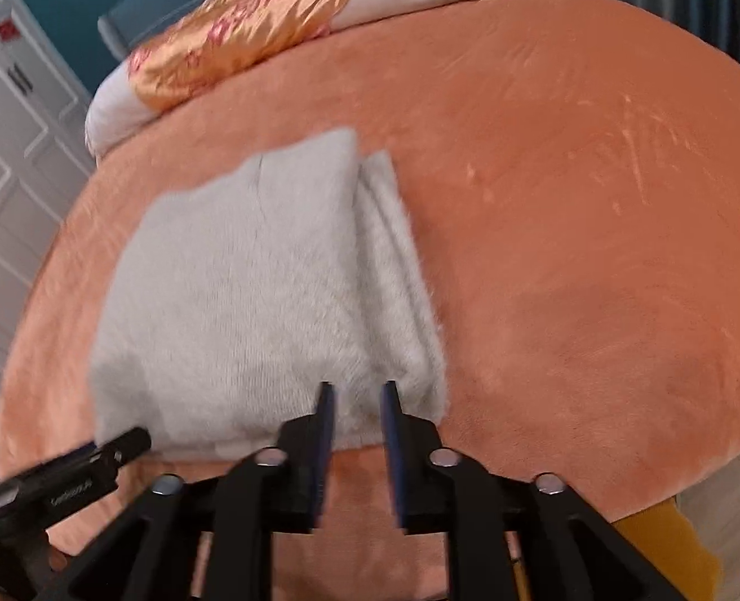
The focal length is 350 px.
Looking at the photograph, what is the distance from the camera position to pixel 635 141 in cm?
22.0

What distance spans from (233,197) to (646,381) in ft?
0.939

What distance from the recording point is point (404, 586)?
131 mm

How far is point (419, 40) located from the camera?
1.569ft

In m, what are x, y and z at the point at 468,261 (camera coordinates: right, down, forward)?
(0.062, -0.025, 0.214)

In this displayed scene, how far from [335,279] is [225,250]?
0.274ft

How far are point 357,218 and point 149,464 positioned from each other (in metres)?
0.237

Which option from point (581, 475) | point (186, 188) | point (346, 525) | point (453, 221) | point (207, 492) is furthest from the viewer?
point (186, 188)

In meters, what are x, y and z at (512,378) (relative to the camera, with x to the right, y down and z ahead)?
(0.074, 0.040, 0.167)

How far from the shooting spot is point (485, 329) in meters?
0.187

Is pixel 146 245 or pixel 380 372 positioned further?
pixel 146 245

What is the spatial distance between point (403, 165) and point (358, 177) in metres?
0.086

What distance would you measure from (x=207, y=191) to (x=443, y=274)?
0.657ft

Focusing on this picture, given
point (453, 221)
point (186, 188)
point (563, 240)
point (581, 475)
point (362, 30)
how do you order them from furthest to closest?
point (362, 30) → point (186, 188) → point (453, 221) → point (563, 240) → point (581, 475)

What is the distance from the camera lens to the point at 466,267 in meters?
0.212

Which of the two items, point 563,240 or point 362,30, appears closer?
point 563,240

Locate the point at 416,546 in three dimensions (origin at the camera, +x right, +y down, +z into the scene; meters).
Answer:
(0.025, 0.124, 0.142)

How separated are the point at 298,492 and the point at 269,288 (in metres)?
0.121

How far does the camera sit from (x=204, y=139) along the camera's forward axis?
1.672 feet

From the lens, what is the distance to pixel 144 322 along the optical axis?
0.195 meters

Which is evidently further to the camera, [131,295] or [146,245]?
[146,245]

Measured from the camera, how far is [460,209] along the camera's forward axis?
239 millimetres

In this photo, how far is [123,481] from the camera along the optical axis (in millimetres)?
206
